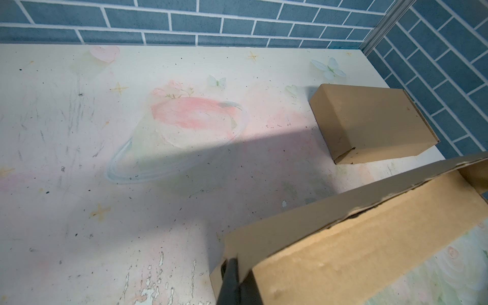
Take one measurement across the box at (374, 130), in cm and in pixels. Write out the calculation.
Actual span ≈ 17.6 cm
Opposite edges: (369, 87), (379, 160)
Span in the image = √((379 - 369)² + (160 - 87)²) = 74 px
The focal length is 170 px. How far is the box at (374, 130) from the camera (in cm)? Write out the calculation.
Depth = focal length · actual span / span in the image = 170 · 17.6 / 74 = 40.4 cm
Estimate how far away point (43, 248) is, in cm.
21.3
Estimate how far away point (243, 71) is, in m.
0.431
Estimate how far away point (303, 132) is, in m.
0.395
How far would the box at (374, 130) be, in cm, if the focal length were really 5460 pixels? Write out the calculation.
Depth = focal length · actual span / span in the image = 5460 · 17.6 / 74 = 1298.6 cm
